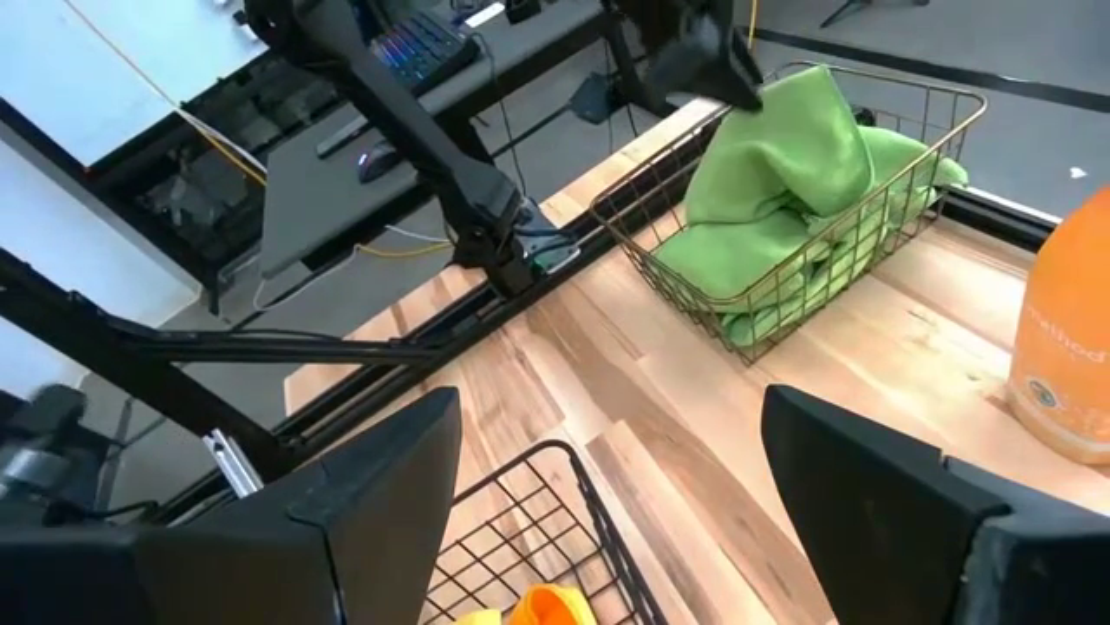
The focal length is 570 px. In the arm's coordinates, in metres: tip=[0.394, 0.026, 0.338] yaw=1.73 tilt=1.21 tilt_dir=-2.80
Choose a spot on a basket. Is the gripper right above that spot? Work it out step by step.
Basket: pixel (762, 330)
Spot straight below the gripper: below the picture
Offset right in the picture ≈ 0.038 m
Offset up in the picture ≈ 0.305 m
Picture right, in the arm's axes = (cos(yaw), sin(yaw)) = (cos(1.73), sin(1.73)) = (-0.159, 0.987)
Picture up, in the arm's axes = (-sin(yaw), cos(yaw)) = (-0.987, -0.159)
Move = offset right × picture right + offset up × picture up = 0.038 × (-0.159, 0.987) + 0.305 × (-0.987, -0.159) = (-0.307, -0.011) m
New position = tip + move = (0.394, 0.026) + (-0.307, -0.011) = (0.087, 0.015) m
Distance to move = √((-0.307)² + (-0.011)²) = 0.307 m
Lined up (within 0.02 m)? 0.307 ≥ 0.02, so no
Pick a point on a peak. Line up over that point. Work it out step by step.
Peak: pixel (807, 105)
Spot straight below the gripper: below the picture
Offset right in the picture ≈ 0.120 m
Offset up in the picture ≈ 0.357 m
Picture right, in the arm's axes = (cos(yaw), sin(yaw)) = (cos(1.73), sin(1.73)) = (-0.159, 0.987)
Picture up, in the arm's axes = (-sin(yaw), cos(yaw)) = (-0.987, -0.159)
Move = offset right × picture right + offset up × picture up = 0.120 × (-0.159, 0.987) + 0.357 × (-0.987, -0.159) = (-0.371, 0.062) m
New position = tip + move = (0.394, 0.026) + (-0.371, 0.062) = (0.023, 0.088) m
Distance to move = √((-0.371)² + 0.062²) = 0.376 m
Lined up before the move (within 0.02 m)? 0.376 ≥ 0.02, so no
